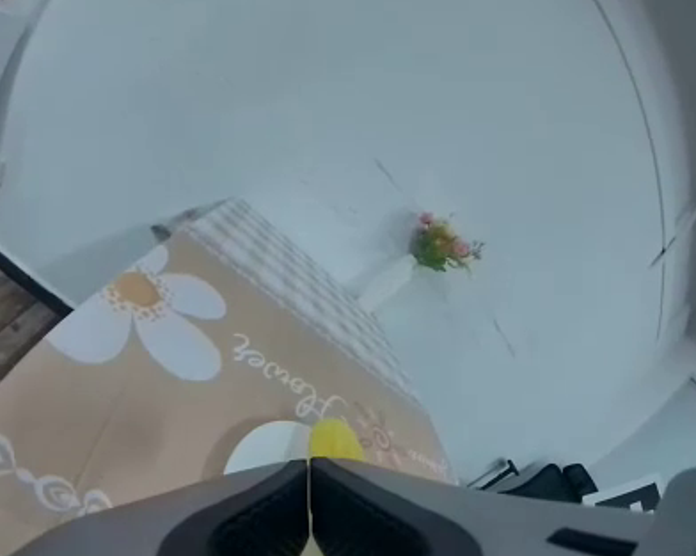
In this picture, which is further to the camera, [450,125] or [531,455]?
[531,455]

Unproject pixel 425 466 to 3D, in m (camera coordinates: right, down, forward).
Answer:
(0.132, 0.286, 0.353)

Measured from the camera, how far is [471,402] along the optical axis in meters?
1.174

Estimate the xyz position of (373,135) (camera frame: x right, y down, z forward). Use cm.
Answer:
(7.2, -36.8, 68.5)

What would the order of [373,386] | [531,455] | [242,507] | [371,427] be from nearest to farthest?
[242,507]
[371,427]
[373,386]
[531,455]

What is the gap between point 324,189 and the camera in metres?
0.714

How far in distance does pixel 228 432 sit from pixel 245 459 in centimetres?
2.3

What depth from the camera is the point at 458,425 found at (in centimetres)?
124.6

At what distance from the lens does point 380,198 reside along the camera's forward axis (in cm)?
74.9

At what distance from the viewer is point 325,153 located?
26.83 inches

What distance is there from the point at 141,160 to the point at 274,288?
576mm

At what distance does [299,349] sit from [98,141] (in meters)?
0.803

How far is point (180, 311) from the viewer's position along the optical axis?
204 mm

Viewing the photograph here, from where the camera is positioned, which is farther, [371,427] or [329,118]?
[329,118]

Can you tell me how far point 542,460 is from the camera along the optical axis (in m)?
1.671

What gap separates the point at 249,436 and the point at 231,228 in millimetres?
385

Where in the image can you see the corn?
(332,439)

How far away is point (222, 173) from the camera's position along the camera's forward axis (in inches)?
25.49
